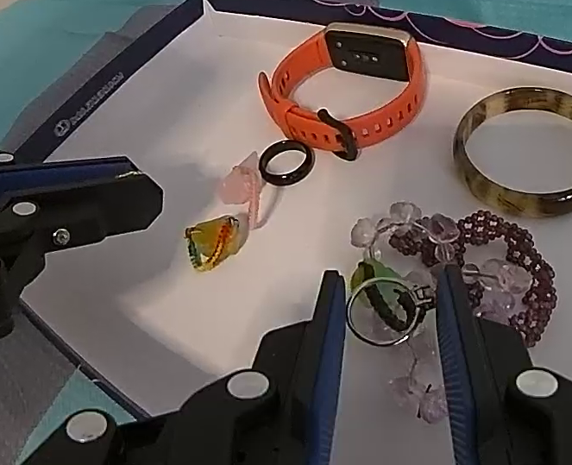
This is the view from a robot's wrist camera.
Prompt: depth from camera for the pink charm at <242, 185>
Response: Approximately 0.206 metres.

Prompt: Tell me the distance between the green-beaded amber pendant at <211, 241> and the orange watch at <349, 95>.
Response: My estimate is 0.093 metres.

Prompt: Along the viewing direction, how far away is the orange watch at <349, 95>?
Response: 0.228 metres, roughly.

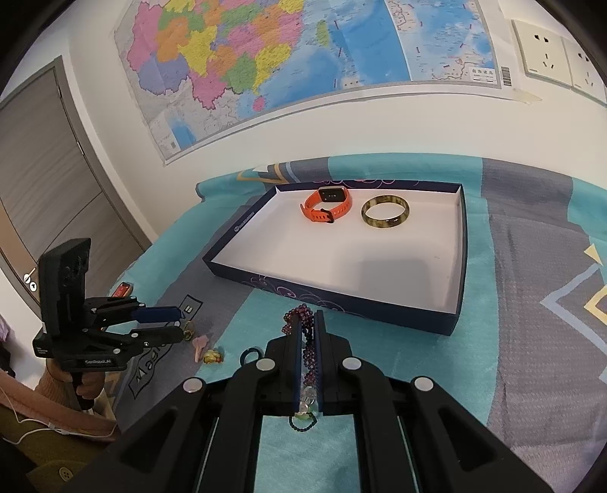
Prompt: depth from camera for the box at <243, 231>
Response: Approximately 0.341 metres.

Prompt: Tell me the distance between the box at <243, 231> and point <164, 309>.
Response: My estimate is 0.169 metres.

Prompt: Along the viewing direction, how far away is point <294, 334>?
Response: 0.095 metres, roughly.

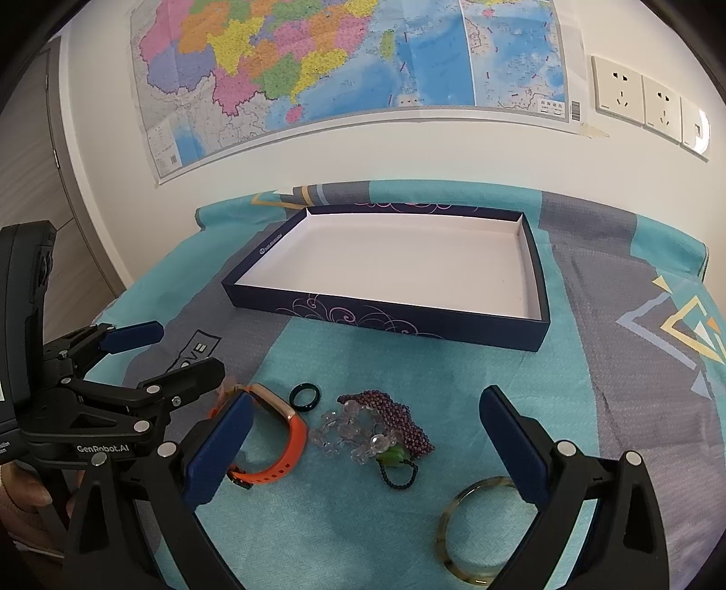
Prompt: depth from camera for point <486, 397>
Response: Approximately 0.103 metres.

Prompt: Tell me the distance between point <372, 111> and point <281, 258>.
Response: My estimate is 0.251 metres.

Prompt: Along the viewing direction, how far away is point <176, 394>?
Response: 0.106 metres, roughly.

